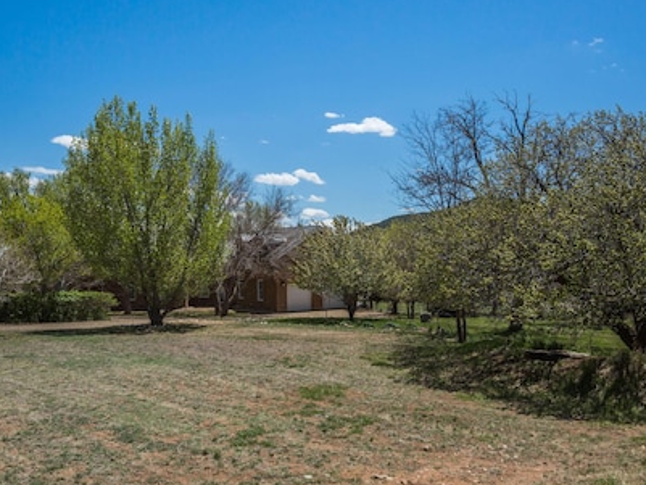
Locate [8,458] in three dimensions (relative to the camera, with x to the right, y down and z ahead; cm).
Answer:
(-379, 261, 732)

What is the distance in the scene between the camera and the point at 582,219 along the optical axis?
12281 mm

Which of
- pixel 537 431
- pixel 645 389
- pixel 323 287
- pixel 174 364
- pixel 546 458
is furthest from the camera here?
pixel 323 287

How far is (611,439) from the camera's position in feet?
30.6

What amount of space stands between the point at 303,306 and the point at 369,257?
1186cm

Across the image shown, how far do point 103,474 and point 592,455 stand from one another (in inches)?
248

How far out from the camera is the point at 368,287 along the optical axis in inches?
1255

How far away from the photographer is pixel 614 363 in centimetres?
1254

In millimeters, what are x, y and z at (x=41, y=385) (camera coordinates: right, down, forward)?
(-5553, 2825, 11997)

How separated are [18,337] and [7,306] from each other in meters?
6.94

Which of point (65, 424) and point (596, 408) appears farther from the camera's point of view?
point (596, 408)

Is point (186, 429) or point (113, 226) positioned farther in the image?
point (113, 226)

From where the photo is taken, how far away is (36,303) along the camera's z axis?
92.3 feet

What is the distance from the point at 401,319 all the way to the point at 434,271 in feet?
51.6

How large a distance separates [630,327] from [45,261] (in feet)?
88.0

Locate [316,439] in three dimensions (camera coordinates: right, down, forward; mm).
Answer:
(-97, 2797, 8783)

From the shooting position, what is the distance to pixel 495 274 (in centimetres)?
1411

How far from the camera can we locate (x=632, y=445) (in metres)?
8.93

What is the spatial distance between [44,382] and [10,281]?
35.9 feet

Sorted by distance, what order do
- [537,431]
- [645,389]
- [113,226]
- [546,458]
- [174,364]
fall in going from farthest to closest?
[113,226]
[174,364]
[645,389]
[537,431]
[546,458]

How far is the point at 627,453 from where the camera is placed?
8.49 m

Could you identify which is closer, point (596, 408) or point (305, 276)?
point (596, 408)

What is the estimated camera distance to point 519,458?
324 inches
